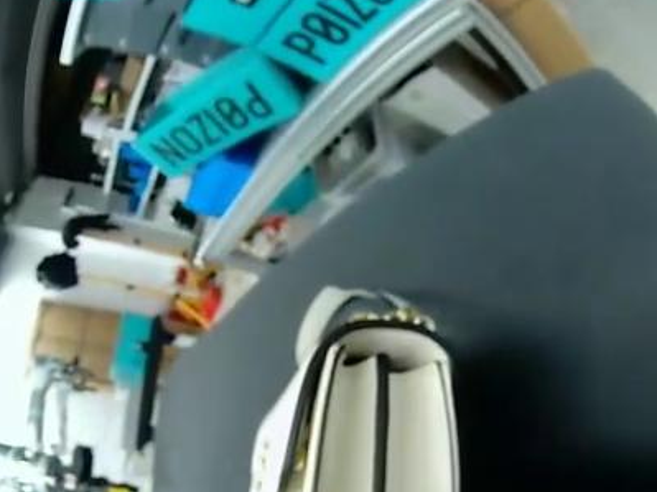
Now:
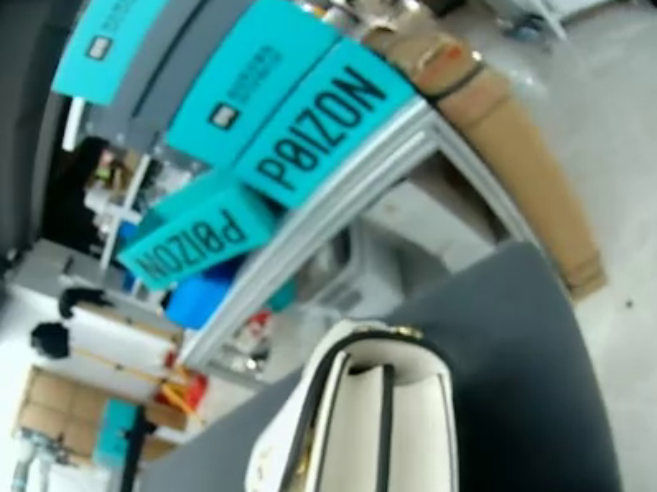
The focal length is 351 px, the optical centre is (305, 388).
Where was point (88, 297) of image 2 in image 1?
[92, 223]
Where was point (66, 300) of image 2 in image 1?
[70, 230]
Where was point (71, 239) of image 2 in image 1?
[70, 171]
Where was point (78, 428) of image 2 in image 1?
[92, 353]
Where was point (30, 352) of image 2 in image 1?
[37, 288]
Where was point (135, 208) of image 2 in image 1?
[134, 128]
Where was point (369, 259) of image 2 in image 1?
[395, 146]
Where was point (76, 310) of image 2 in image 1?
[81, 238]
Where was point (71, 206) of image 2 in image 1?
[67, 138]
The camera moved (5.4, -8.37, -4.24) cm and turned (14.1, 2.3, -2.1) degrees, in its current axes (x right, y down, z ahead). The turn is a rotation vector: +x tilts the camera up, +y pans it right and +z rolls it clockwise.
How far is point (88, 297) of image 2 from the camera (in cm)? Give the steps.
Match in image 1: (92, 223)
Lens distortion: too large to triangulate
Depth ≈ 301.7 cm
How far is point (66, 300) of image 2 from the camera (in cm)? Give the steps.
Match in image 1: (70, 230)
Lens distortion: too large to triangulate
Depth ≈ 286.8 cm
